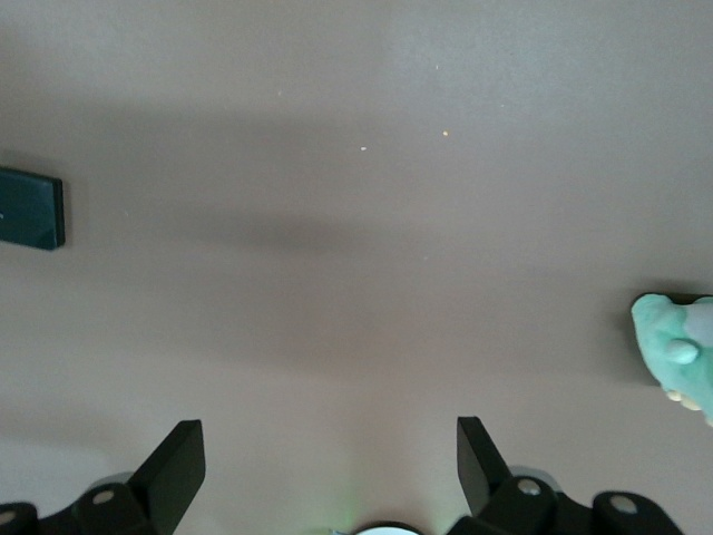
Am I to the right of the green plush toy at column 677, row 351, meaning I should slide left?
no
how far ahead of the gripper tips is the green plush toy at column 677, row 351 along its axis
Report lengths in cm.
23.8 cm
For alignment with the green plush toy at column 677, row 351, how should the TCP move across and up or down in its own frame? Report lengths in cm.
31.8 cm to the right / 4.7 cm down
